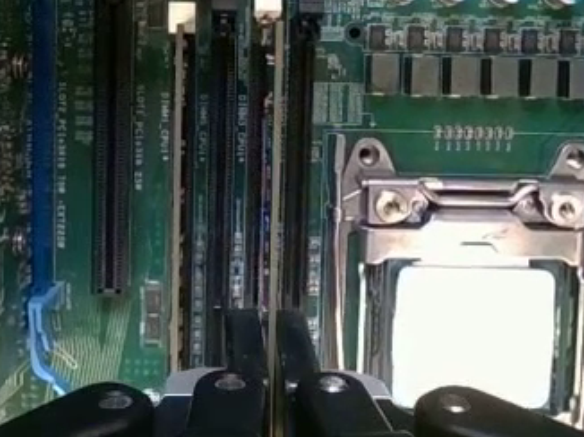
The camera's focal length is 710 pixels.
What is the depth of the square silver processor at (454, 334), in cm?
19.2
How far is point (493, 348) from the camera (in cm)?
18.5
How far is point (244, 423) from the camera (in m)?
0.096
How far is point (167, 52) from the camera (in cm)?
18.5
